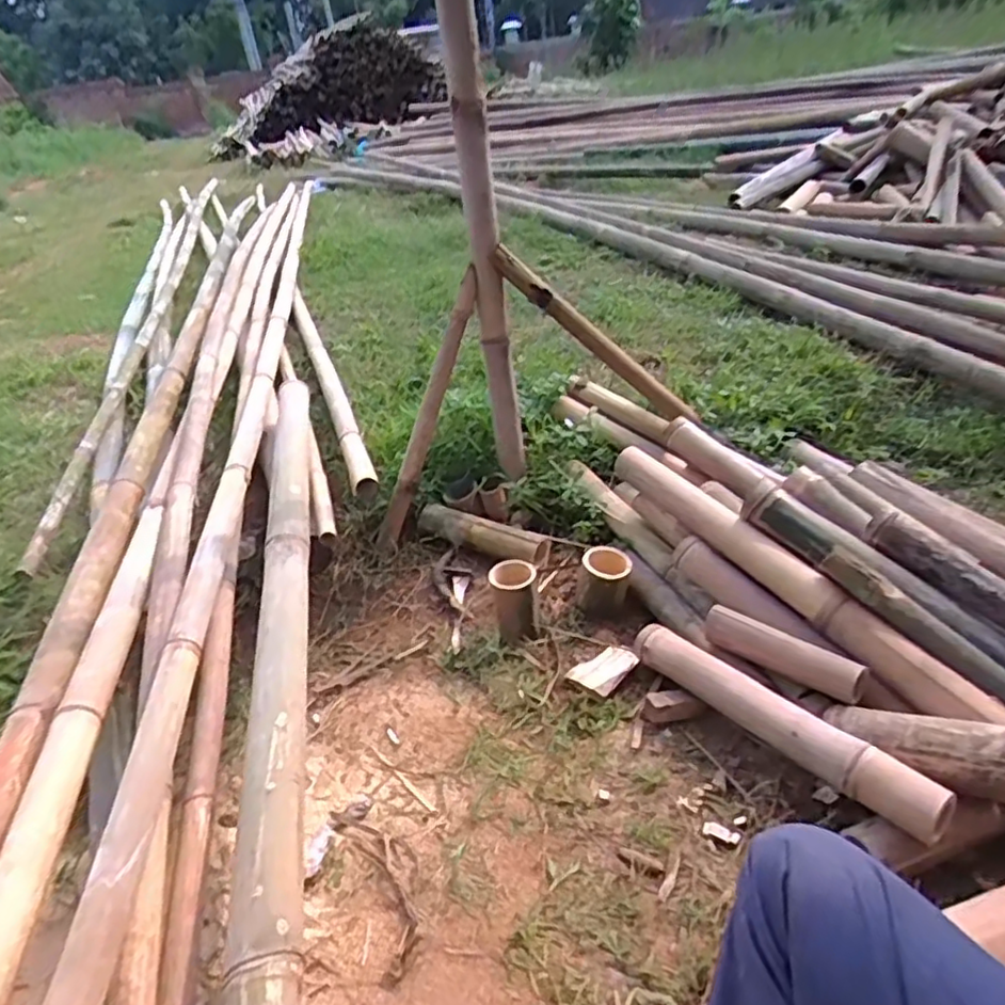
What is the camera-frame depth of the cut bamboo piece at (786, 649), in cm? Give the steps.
Edges: (704, 621), (864, 689)
Actual size across the view ~ 24.8 cm
Apparent size = sqrt((864 - 704)**2 + (689 - 621)**2) = 174 px
Focal length ~ 680 px
Distance from the camera = focal length * actual size / apparent size = 680 * 24.8 / 174 = 96.9 cm
